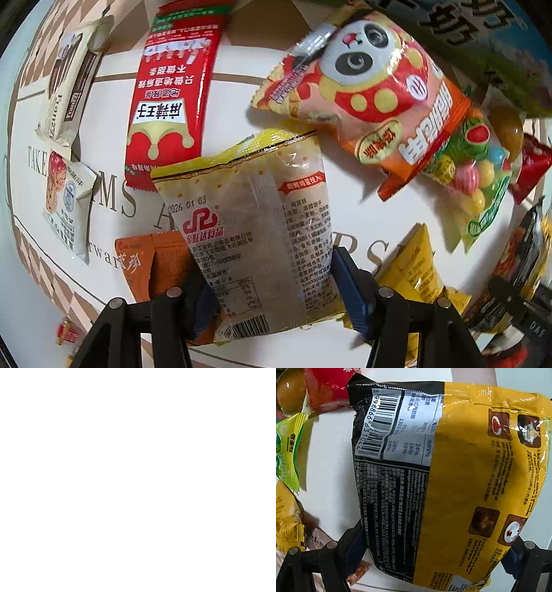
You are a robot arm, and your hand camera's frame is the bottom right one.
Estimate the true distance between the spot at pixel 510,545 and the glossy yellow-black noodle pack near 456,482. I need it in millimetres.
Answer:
Best guess: 43 mm.
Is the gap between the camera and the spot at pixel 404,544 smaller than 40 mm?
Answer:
nope
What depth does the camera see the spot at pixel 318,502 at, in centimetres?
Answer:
Estimated at 16.2 cm.
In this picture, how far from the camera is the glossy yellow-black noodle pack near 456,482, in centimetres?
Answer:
Roughly 5.7 cm.
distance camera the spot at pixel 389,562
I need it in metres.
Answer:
Roughly 0.083 m from the viewpoint.
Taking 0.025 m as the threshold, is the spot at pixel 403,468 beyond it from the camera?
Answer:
yep
